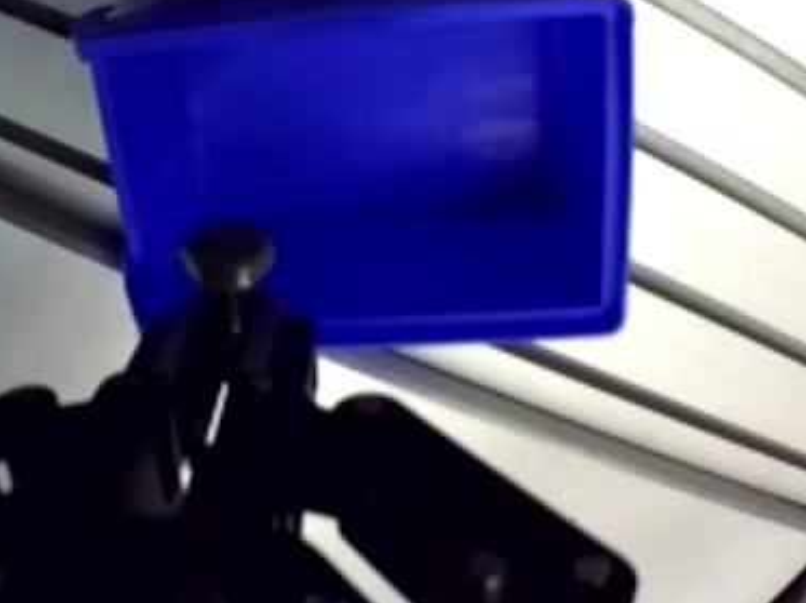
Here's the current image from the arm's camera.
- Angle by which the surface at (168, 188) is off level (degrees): 66
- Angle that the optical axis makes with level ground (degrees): 60
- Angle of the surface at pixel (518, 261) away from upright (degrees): 4
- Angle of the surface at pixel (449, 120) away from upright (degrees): 88
